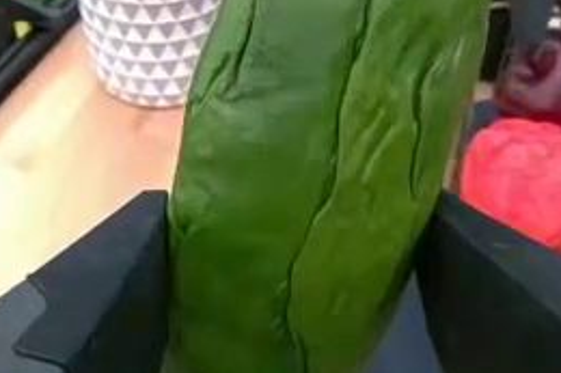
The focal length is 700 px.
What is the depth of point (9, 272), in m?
0.46
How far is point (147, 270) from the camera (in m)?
0.08
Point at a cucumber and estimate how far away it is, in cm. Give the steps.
Position in the image: (359, 78)
Opposite edges: (202, 58), (461, 132)
Apparent size = sqrt((461 - 202)^2 + (132 - 58)^2) = 269 px
Real size: about 3.5 cm
Distance = focal length * real size / apparent size = 700 * 3.5 / 269 = 9.1 cm
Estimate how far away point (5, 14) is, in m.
0.64
